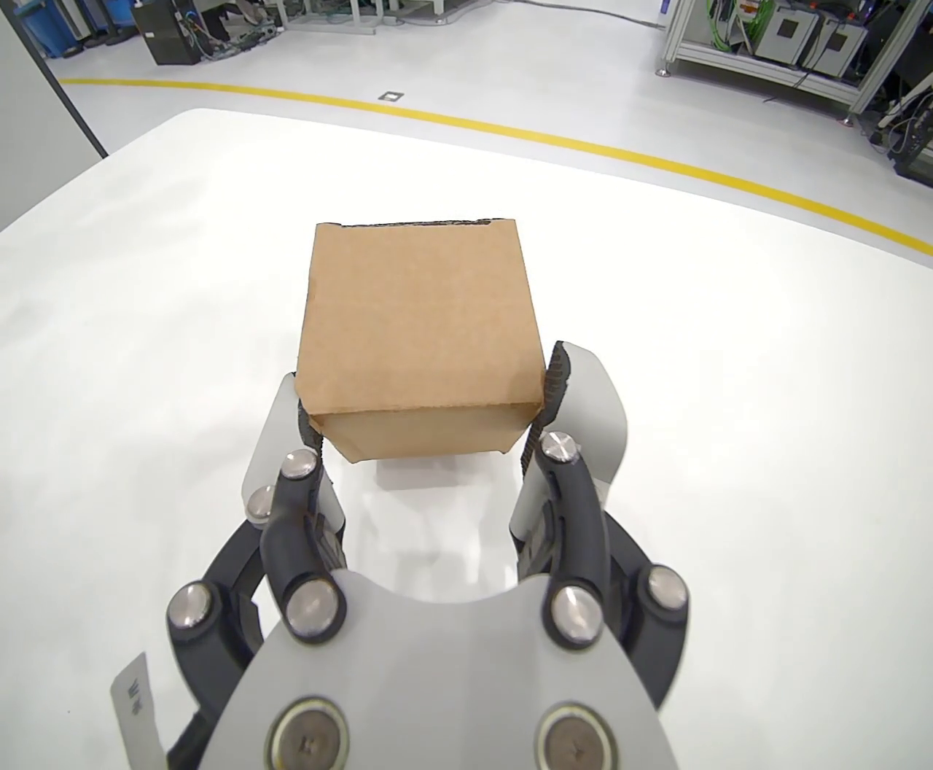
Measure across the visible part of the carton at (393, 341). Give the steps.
Physical size ≈ 8.3 cm
Edge pixels: (299, 343), (539, 338)
Size in pixels = sqrt((539 - 299)^2 + (343 - 338)^2) = 240 px
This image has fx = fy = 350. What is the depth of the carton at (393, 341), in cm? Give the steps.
Distance = focal length * physical size / size in pixels = 350 * 8.3 / 240 = 12.1 cm
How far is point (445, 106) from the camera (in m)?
1.872
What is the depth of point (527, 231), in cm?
31.4
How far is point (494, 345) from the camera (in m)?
0.122
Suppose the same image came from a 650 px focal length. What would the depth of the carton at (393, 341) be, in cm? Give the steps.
Distance = focal length * physical size / size in pixels = 650 * 8.3 / 240 = 22.5 cm
